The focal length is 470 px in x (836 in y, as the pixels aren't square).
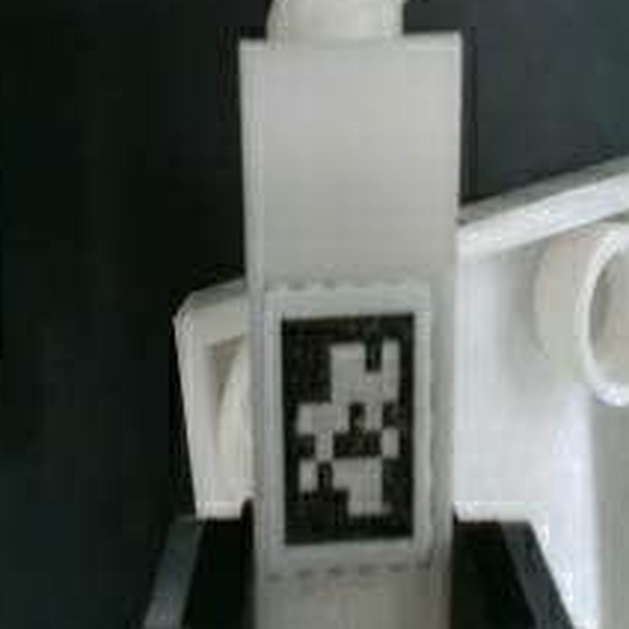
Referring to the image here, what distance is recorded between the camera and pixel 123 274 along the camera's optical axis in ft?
0.534

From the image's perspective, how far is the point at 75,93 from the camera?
0.516 ft

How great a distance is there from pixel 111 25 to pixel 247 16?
45 millimetres

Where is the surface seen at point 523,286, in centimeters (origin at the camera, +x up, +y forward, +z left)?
(0.6, 17.5, -7.8)

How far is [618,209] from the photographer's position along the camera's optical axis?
0.499ft

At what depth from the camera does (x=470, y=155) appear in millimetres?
169

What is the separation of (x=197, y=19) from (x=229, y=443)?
0.265ft

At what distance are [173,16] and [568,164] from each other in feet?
0.471

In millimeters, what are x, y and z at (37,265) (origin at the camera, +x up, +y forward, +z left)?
(9, 160, 94)

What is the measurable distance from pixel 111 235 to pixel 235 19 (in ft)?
0.196

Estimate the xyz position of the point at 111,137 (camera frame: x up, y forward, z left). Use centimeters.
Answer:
(3.4, 15.9, 6.9)

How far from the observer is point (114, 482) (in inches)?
6.62

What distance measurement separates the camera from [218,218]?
16.4cm

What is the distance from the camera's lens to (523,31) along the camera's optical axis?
167 millimetres

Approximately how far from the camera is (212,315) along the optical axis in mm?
138

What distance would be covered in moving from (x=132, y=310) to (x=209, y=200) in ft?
0.113

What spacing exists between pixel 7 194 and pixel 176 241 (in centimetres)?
5.6

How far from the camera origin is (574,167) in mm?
172
